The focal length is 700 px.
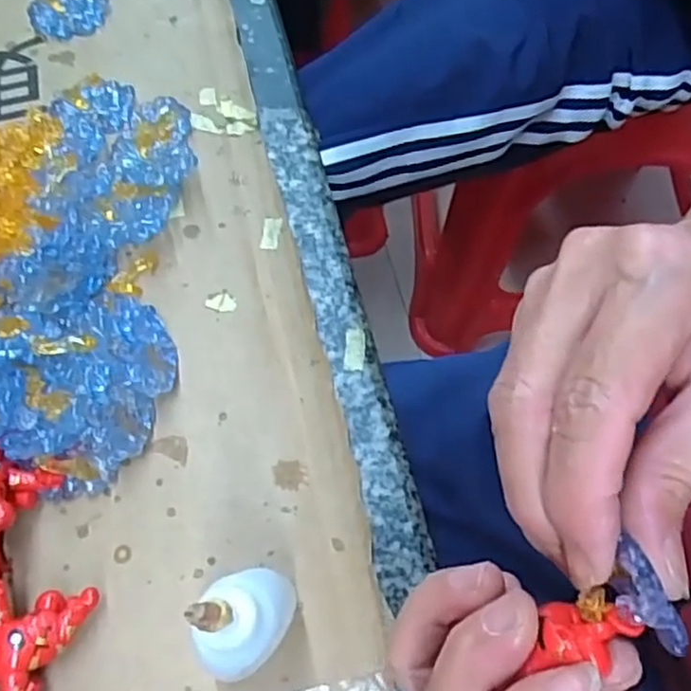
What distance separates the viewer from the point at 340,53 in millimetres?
509

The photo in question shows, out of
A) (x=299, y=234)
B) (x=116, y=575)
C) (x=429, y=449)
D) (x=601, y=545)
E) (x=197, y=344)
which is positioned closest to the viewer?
(x=601, y=545)

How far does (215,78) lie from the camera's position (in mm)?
335

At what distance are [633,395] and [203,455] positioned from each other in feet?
0.537

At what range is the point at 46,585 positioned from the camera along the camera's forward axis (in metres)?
0.249

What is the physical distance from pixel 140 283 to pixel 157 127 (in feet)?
0.245

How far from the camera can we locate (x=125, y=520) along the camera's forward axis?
257mm

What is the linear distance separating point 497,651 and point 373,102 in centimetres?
40.3

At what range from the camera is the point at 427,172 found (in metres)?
0.539

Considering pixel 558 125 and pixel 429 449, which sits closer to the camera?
pixel 429 449

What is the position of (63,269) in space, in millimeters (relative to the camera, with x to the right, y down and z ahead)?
(-110, -30, 271)

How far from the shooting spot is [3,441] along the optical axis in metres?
0.243

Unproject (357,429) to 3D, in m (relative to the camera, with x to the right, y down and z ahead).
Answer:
(0.005, 0.033, 0.275)

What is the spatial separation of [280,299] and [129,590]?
0.124 metres

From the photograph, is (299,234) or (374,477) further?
(299,234)

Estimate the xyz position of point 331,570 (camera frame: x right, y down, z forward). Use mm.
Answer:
(-5, 79, 248)

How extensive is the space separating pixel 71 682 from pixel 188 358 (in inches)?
4.71

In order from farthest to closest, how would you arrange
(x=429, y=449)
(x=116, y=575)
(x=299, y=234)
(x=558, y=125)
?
(x=558, y=125) > (x=429, y=449) > (x=299, y=234) > (x=116, y=575)

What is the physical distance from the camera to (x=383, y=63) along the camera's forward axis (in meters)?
0.501

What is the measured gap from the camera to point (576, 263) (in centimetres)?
17.9

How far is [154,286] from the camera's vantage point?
292mm

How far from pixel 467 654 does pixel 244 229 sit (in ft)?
0.650

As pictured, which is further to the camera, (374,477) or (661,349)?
(374,477)
